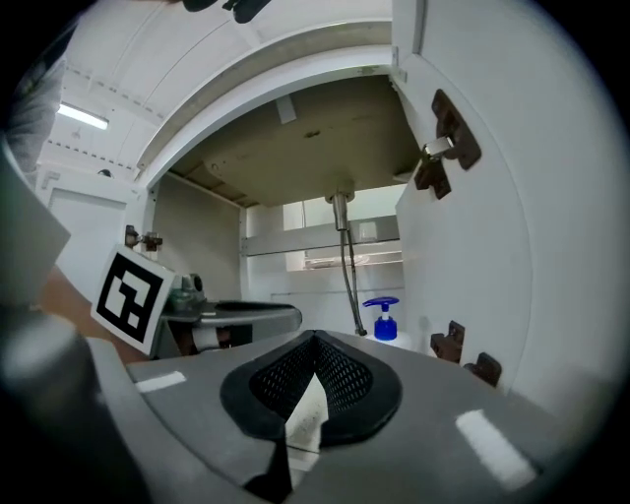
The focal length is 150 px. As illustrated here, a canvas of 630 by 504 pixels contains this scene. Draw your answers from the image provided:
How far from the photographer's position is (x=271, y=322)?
0.125 m

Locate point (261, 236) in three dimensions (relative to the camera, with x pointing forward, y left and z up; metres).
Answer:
(0.603, 0.224, 0.073)

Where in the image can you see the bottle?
[385,323]

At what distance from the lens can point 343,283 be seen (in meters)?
0.529

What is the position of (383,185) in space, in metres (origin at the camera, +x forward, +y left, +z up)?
(0.349, -0.180, 0.179)

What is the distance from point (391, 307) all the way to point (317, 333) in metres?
0.478

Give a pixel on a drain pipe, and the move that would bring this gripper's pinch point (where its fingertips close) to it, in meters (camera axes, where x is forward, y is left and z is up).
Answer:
(340, 212), offset (0.229, -0.066, 0.150)

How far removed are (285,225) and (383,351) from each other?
600 mm

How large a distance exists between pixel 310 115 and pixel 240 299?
0.664 meters

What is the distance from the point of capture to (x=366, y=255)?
0.662 meters

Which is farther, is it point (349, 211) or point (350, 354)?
point (349, 211)

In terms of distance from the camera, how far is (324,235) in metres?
0.517

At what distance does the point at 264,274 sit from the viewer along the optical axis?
0.630 m

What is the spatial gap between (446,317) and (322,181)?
1.130ft

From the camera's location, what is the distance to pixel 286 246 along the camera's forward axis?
0.562 m

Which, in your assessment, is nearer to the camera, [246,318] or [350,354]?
[350,354]

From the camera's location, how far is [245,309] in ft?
0.479

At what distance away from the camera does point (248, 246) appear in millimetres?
625

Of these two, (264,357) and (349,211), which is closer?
(264,357)
